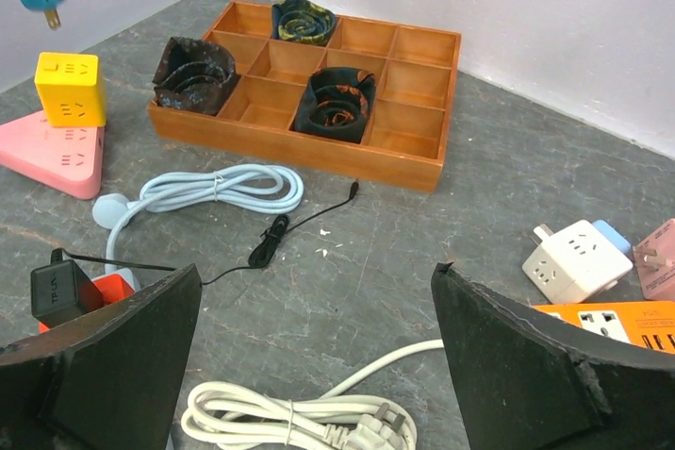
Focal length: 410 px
Question: If you cut the photo vertically between the yellow cube at (x=68, y=79) and the white plug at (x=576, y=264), would the white plug be on the right-hand piece?
1. no
2. yes
Answer: 2

Question: If I poke the pink triangular power strip on its right side, will it slide toward the centre of the photo?
1. no
2. yes
Answer: 1

Question: Where would you grab the pink triangular power strip, its left or right side, to pull it out toward the nearest side edge of the image?
1. right
2. left
Answer: 2

Question: Measuring in pixels up from the bottom edge of the photo, is the pink triangular power strip at a lesser height than the yellow cube at (x=68, y=79)?
1. no
2. yes
Answer: 2

Question: Seen from the camera, which direction should I sweep my arm to get from the white plug over to the yellow cube at (x=68, y=79): right or left?
1. right
2. left
Answer: 2

